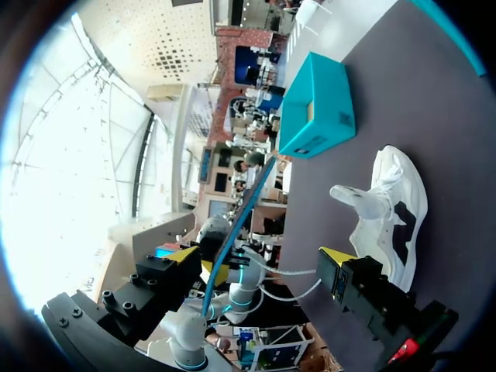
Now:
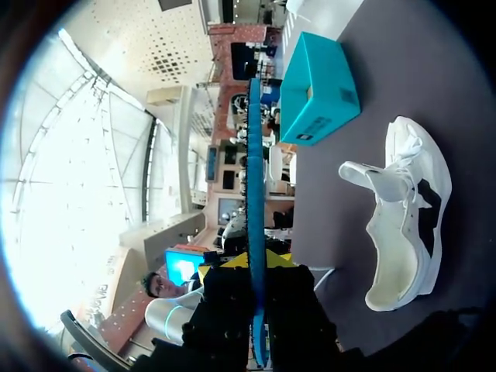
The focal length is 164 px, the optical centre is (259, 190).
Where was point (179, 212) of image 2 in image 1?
[169, 211]
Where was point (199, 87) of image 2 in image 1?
[200, 87]
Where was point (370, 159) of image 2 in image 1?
[357, 179]
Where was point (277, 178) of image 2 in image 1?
[270, 185]
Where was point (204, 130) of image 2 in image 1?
[200, 130]
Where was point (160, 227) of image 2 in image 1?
[149, 224]
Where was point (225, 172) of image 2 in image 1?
[218, 174]
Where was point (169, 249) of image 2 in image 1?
[159, 247]
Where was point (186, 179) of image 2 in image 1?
[179, 178]
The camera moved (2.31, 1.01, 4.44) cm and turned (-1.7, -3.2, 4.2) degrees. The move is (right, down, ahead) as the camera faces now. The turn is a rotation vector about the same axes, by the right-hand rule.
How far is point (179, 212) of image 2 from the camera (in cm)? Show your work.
In image 1: (169, 211)
Lens distortion: too large to triangulate
Depth ≈ 723.2 cm
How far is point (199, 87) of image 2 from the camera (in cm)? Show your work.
In image 1: (200, 87)
Lens distortion: too large to triangulate
Depth ≈ 560.0 cm
